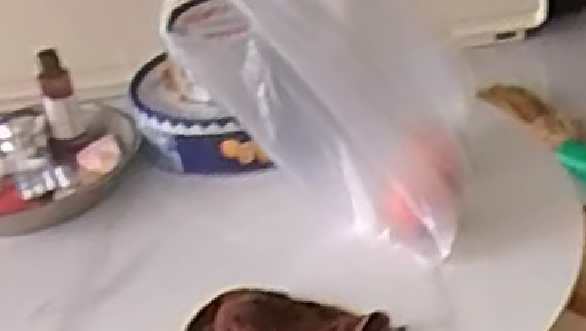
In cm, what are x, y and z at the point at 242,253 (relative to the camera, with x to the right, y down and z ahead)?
(-5.4, 9.5, 112.1)

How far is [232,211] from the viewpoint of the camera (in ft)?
3.82

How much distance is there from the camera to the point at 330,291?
1.07 meters

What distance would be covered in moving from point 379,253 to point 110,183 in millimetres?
365

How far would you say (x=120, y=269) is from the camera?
3.714 feet

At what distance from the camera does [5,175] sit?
1.26m

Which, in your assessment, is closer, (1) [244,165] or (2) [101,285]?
(2) [101,285]

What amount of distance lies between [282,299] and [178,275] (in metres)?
0.14

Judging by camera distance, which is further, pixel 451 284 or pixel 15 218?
pixel 15 218

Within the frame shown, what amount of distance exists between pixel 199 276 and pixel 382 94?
28.8cm

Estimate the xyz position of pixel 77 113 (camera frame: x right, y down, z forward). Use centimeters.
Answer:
(-27.4, -6.6, 134.2)

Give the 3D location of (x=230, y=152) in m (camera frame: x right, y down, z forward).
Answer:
(-0.074, -0.016, 1.241)

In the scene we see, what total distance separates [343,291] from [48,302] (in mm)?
323

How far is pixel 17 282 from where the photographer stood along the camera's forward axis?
1.17 metres

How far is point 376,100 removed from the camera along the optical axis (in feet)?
3.78

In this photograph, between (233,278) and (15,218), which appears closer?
(233,278)

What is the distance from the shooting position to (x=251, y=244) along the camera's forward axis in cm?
112.2

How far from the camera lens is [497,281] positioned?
3.279 feet

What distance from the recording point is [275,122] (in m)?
1.08

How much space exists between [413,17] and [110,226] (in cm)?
41.4

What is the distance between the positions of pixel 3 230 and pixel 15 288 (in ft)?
0.25
